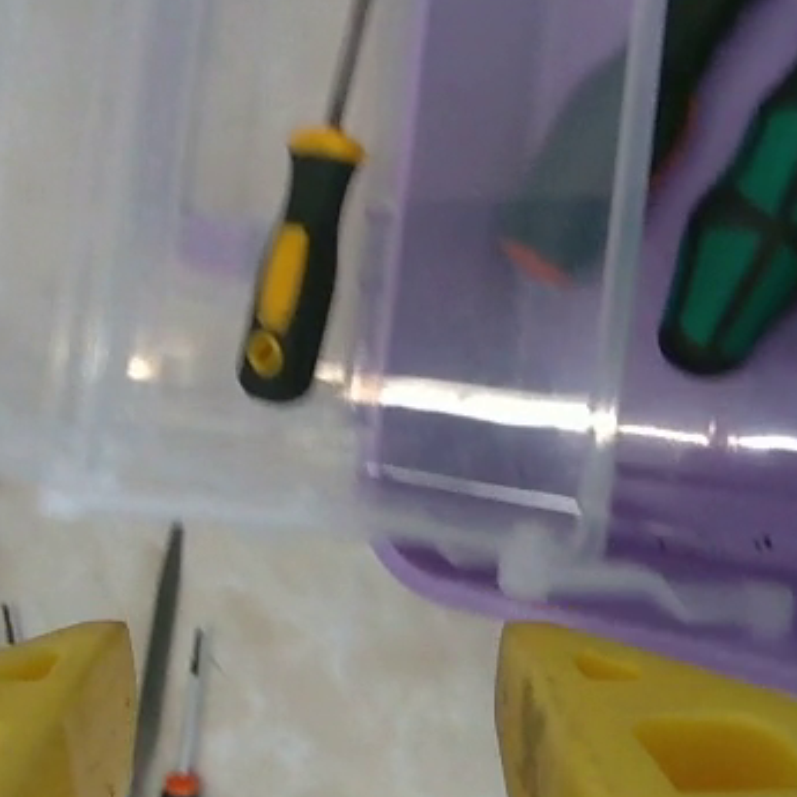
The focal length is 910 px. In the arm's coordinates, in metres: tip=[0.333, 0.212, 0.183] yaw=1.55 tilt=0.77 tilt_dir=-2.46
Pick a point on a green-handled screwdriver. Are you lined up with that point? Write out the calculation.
Green-handled screwdriver: at (784, 211)
Where the gripper would land if lowered vertically: (545, 567)
Gap right in the image ≈ 0.036 m
Gap up in the image ≈ 0.071 m
Image right, in the arm's axes = (cos(yaw), sin(yaw)) = (cos(1.55), sin(1.55)) = (0.021, 1.000)
Image up, in the arm's axes = (-sin(yaw), cos(yaw)) = (-1.000, 0.021)
Move = gap right × image right + gap up × image up = 0.036 × (0.021, 1.000) + 0.071 × (-1.000, 0.021) = (-0.070, 0.037) m
Goal = tip + move = (0.333, 0.212) + (-0.070, 0.037) = (0.263, 0.249) m
Length of the move = √((-0.070)² + 0.037²) = 0.079 m
Lined up (within 0.02 m)? 0.079 ≥ 0.02, so no
